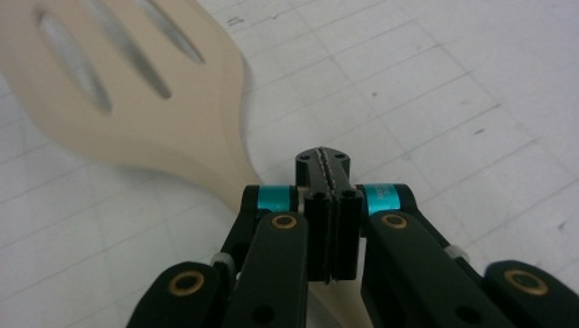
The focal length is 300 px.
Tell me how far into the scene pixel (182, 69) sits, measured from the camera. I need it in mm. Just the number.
130

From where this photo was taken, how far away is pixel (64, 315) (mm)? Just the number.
101

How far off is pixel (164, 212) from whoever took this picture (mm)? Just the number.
114

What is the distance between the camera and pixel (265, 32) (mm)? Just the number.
151

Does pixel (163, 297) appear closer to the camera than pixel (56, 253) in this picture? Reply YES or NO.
YES.

